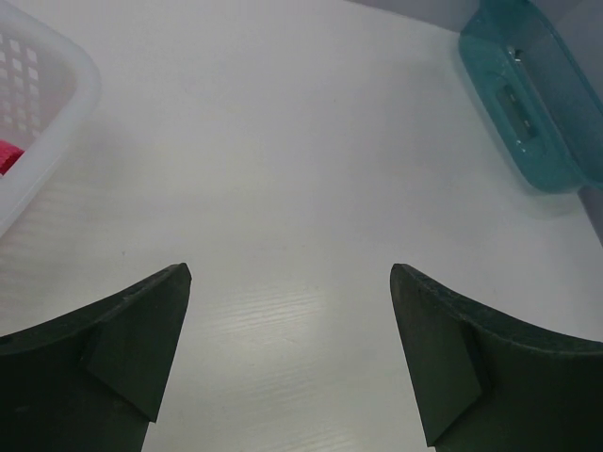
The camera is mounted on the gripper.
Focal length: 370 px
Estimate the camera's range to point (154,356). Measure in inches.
5 in
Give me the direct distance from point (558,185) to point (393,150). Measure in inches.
10 in
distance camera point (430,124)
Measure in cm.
53 cm
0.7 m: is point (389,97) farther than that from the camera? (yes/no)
no
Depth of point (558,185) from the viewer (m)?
0.53 m
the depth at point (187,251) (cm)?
32 cm
